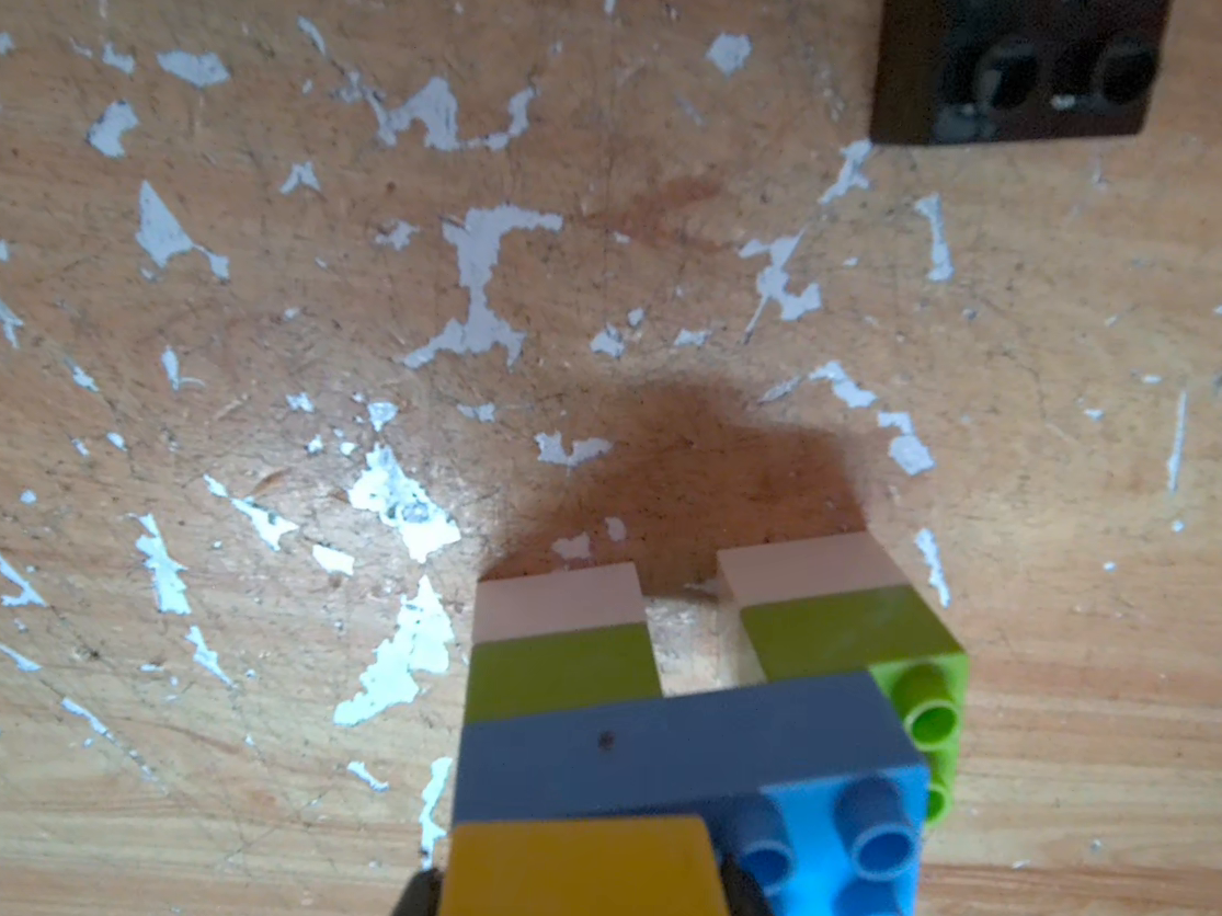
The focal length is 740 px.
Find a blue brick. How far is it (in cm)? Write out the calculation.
Location: (792, 764)
Edges: (460, 773), (919, 823)
Span in the image = √((919 − 460)² + (823 − 773)²) = 462 px
Physical span ≈ 6.1 cm
Depth = focal length × physical span / span in the image = 740 × 6.1 / 462 = 9.8 cm
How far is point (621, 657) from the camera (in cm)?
12.2
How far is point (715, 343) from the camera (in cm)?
13.2
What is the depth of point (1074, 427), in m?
0.14
